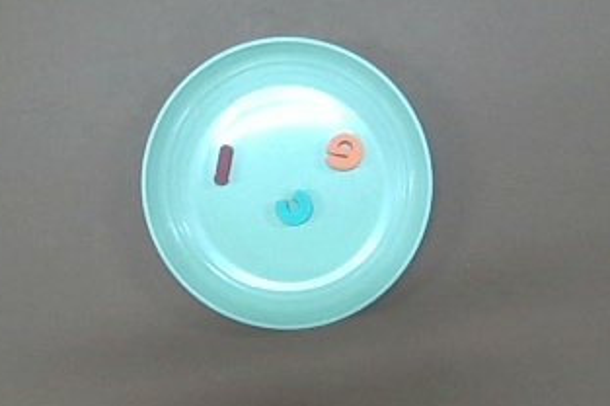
The depth at the green plate at (283, 280) is 21 in.
For the green plate at (283, 280), the width is 8 in.
